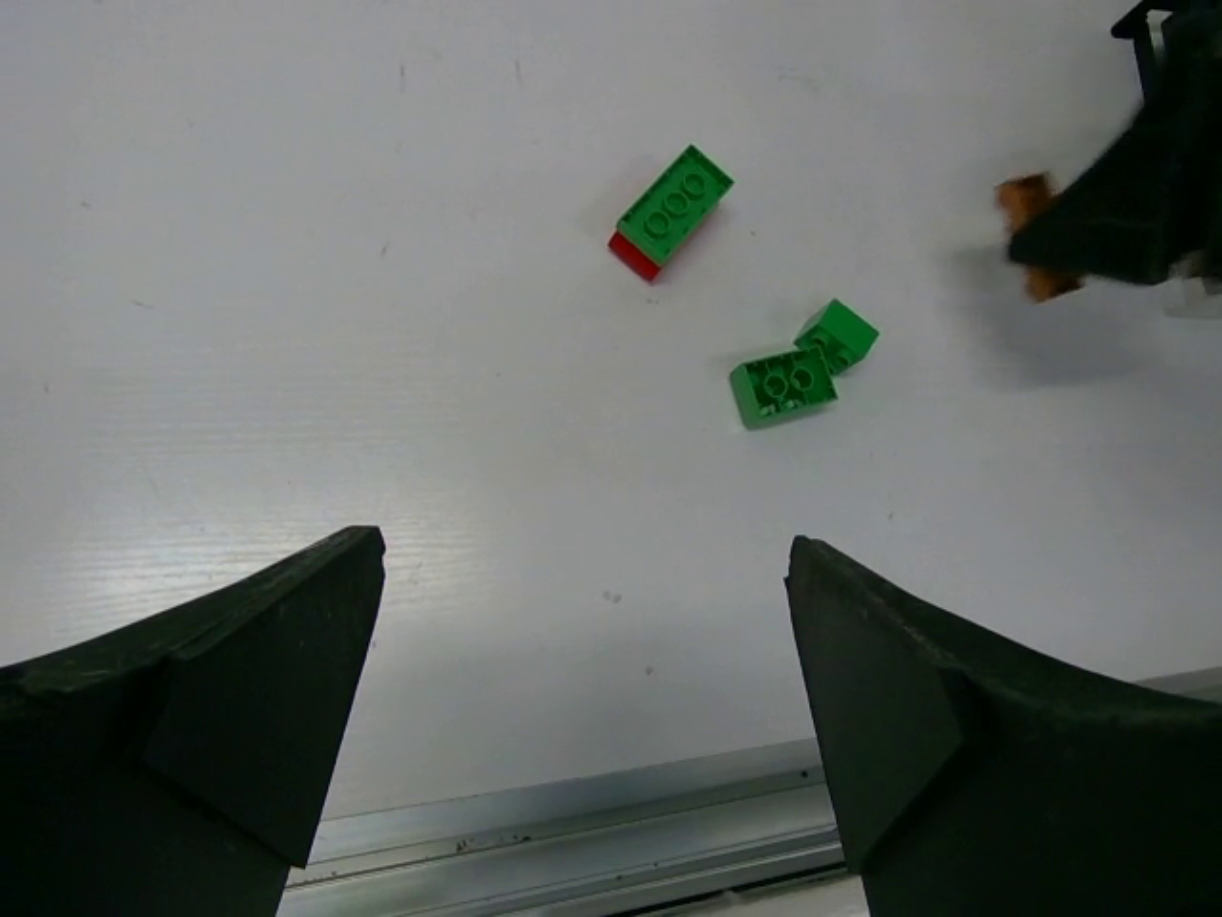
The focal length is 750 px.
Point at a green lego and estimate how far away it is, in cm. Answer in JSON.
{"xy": [837, 329], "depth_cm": 39.5}
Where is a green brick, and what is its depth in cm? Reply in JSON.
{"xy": [690, 190], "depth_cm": 39.7}
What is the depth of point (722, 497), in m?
0.40
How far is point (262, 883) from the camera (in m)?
0.10
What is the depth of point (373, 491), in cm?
35.9
